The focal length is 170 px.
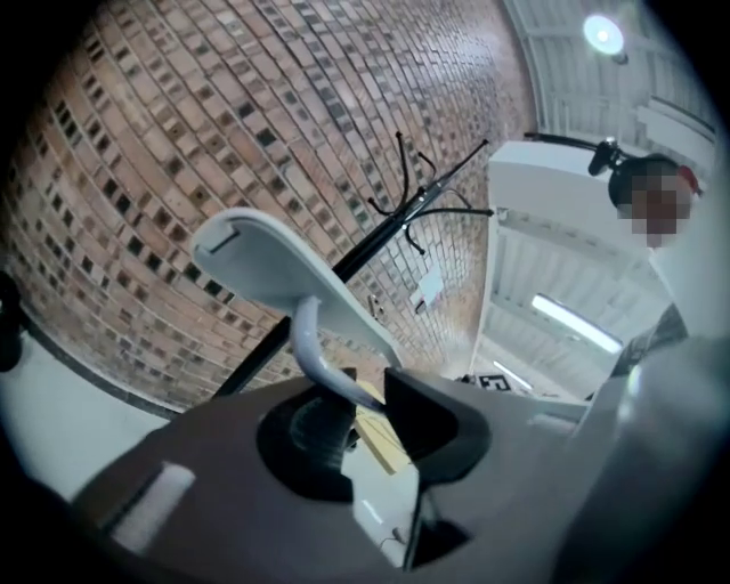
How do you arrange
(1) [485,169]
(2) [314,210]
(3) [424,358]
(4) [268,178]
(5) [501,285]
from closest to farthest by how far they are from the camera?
(4) [268,178]
(2) [314,210]
(1) [485,169]
(3) [424,358]
(5) [501,285]

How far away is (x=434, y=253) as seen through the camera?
40.13 inches

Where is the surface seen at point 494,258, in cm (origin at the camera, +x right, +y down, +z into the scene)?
(160.6, -37.0, 187.7)

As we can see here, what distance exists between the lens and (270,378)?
2.318ft

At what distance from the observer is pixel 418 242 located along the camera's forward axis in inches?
34.83

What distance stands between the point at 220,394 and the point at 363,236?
2.363 ft

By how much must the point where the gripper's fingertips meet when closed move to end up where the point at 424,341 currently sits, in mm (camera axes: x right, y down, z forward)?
(537, 462, 1439)

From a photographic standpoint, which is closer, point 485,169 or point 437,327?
point 485,169

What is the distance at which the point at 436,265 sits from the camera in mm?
1091

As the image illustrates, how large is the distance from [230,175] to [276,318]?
0.50m

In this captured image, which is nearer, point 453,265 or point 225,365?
point 225,365

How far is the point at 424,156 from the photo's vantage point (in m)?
0.55

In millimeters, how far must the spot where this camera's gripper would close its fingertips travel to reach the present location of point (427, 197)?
521

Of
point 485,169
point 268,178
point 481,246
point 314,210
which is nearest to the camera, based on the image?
point 268,178

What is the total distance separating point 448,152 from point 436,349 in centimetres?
191.6

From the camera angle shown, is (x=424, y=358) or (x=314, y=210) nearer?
(x=314, y=210)

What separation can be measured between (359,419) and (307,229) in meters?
0.81

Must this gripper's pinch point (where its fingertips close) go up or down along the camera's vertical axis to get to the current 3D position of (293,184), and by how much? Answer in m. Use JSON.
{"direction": "up", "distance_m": 0.367}

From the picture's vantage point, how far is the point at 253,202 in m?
0.41

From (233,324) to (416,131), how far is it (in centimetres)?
107.4

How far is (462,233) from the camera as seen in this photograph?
1.13 m

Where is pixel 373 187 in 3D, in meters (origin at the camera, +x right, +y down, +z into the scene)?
(0.023, -0.386, 0.608)

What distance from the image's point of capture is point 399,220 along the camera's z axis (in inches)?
17.60

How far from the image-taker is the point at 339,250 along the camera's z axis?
0.64 metres

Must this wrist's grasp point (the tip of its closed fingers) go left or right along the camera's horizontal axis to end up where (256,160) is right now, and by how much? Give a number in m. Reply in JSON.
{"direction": "left", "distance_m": 0.316}

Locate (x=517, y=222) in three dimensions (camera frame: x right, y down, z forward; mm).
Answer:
(1583, -684, 1417)

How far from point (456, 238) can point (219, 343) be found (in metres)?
1.44
